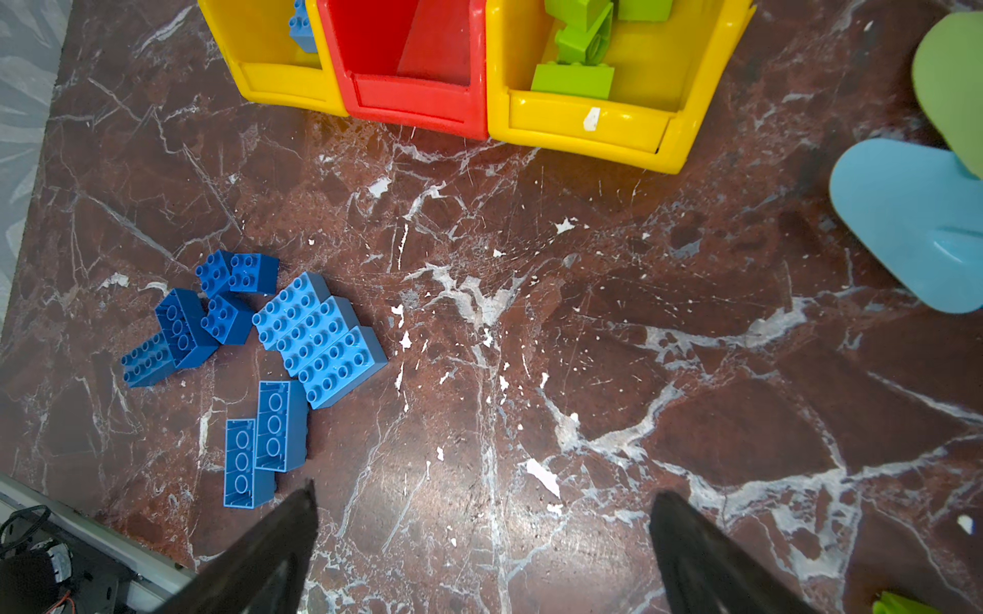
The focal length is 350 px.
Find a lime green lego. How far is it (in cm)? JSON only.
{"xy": [575, 80], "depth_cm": 21.0}
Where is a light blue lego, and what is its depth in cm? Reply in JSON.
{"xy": [250, 484], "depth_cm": 28.0}
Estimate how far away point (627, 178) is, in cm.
23.0
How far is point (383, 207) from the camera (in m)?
0.288
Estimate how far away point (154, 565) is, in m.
0.328
